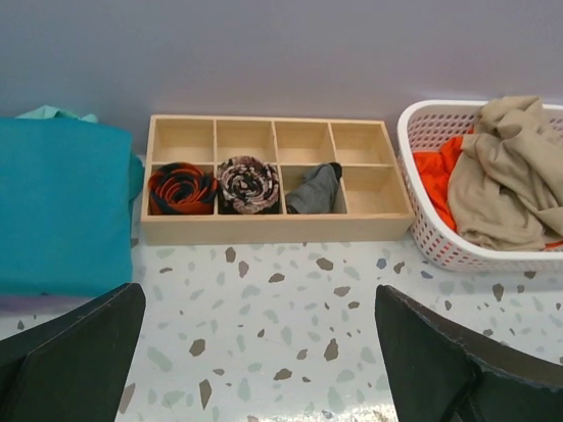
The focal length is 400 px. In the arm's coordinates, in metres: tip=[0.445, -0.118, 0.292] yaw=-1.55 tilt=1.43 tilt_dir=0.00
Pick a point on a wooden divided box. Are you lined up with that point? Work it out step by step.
Wooden divided box: at (290, 147)
Spot straight below the gripper: (238, 415)
Gap right in the picture ≈ 0.055 m
Gap up in the picture ≈ 0.343 m
Picture right, in the arm's axes = (cos(yaw), sin(yaw)) = (cos(-1.55), sin(-1.55)) = (0.021, -1.000)
Picture up, in the arm's axes = (-sin(yaw), cos(yaw)) = (1.000, 0.021)
Move = gap right × picture right + gap up × picture up = 0.055 × (0.021, -1.000) + 0.343 × (1.000, 0.021) = (0.344, -0.048) m
Target = tip + move = (0.445, -0.118) + (0.344, -0.048) = (0.789, -0.166) m
Length of the move = √(0.344² + (-0.048)²) = 0.347 m
Lined up (within 0.02 m)? 0.347 ≥ 0.02, so no
